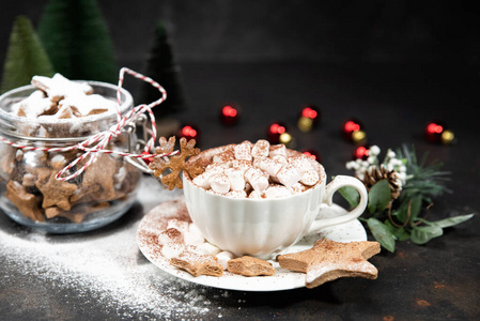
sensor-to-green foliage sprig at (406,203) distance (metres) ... 0.698
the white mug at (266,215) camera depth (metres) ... 0.585
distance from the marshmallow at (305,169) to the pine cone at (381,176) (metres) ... 0.110
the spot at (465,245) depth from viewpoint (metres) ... 0.666
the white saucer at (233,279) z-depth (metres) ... 0.585
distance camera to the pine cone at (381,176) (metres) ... 0.695
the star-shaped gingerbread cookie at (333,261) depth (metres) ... 0.583
